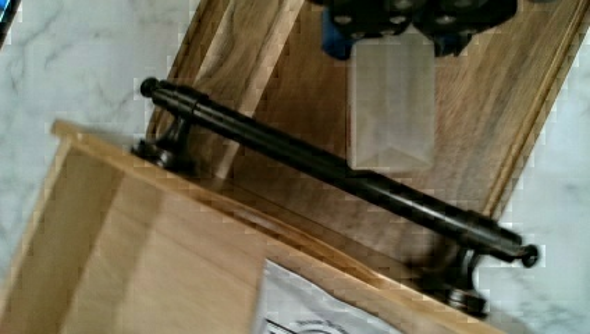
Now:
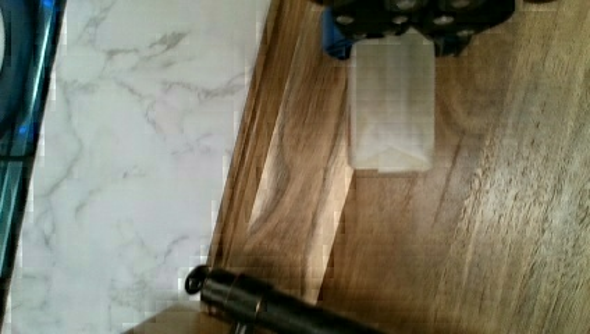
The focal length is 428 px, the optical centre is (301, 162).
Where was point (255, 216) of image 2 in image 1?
[201, 74]
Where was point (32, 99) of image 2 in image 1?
out of view
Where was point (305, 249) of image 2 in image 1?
[236, 103]
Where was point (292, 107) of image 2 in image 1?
out of view
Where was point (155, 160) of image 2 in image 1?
[124, 25]
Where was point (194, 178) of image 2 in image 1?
[155, 43]
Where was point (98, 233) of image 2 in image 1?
[62, 80]
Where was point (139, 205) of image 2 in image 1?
[104, 60]
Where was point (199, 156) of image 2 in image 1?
[163, 26]
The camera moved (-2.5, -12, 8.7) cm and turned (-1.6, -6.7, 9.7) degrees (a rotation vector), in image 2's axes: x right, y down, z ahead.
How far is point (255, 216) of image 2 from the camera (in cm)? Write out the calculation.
In image 1: (201, 74)
Lens distortion: small
With the camera's turn undone = (201, 74) rotated by (1.6, 6.7, -9.7) degrees = (238, 77)
Disparity in y = 77 - 216 = -139 px
Pixels from centre = 77 - 162 = -85 px
Depth = (focal length * move down - pixels from centre * move ahead) / disparity = (428 * (-12) - (-85) * 8.7) / (-139) = (-5136 - (-739.5)) / (-139) = -4396.5 / (-139) = 31.6 cm
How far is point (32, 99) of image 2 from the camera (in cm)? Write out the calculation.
In image 1: out of view, so can't triangulate
Depth: about 39.7 cm
